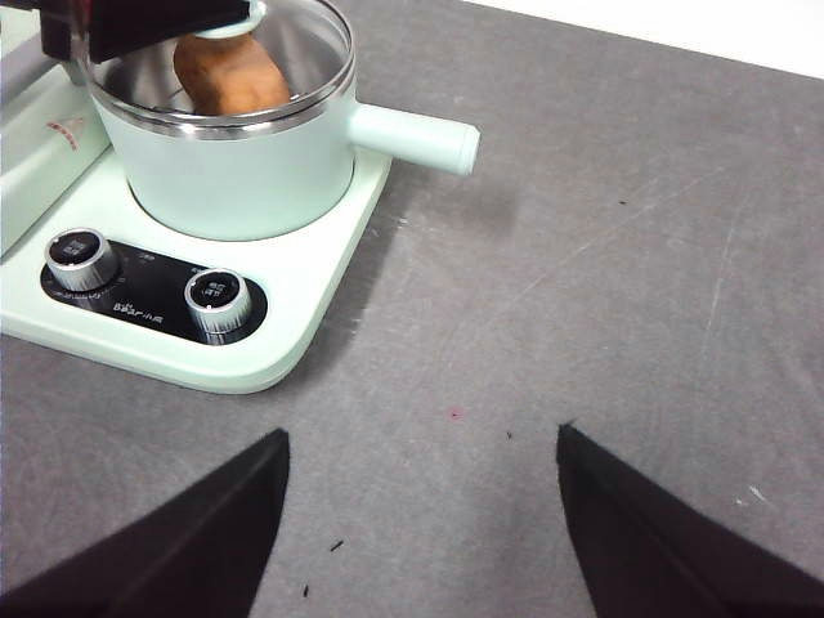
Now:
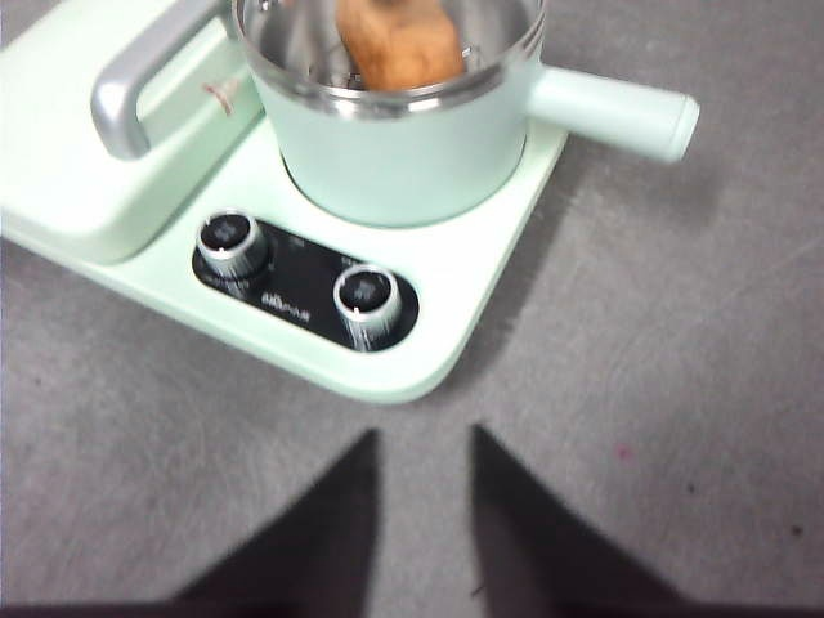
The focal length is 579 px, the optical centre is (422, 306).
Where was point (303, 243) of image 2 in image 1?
[152, 257]
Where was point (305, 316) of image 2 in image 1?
[158, 319]
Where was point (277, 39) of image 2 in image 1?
[122, 83]
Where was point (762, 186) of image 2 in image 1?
[548, 203]
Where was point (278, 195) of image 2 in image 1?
[126, 217]
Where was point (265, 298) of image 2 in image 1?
[117, 306]
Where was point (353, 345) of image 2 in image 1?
[206, 340]
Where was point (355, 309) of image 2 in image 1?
[207, 306]
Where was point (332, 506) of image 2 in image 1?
on the gripper
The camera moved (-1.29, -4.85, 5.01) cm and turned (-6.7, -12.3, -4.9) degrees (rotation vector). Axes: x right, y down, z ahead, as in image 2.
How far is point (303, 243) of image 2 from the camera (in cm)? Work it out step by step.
Same point in image 1: (152, 257)
Lens distortion: small
With the camera's turn undone = (152, 257) rotated by (6.7, 12.3, 4.9) degrees = (296, 177)
Shift in y = 177 - 243 = -66 px
Pixels from centre = 177 - 306 = -129 px
Depth = (focal length * move down - pixels from centre * move ahead) / shift = (579 * (-4.85) - (-129) * 5.01) / (-66) = (-2808.15 - (-646.29)) / (-66) = -2161.86 / (-66) = 32.8 cm
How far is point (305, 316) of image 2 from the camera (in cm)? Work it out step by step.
Same point in image 1: (158, 319)
Lens distortion: small
With the camera's turn undone = (158, 319) rotated by (6.7, 12.3, 4.9) degrees = (298, 236)
Shift in y = 236 - 316 = -80 px
Pixels from centre = 236 - 306 = -70 px
Depth = (focal length * move down - pixels from centre * move ahead) / shift = (579 * (-4.85) - (-70) * 5.01) / (-80) = (-2808.15 - (-350.7)) / (-80) = -2457.45 / (-80) = 30.7 cm
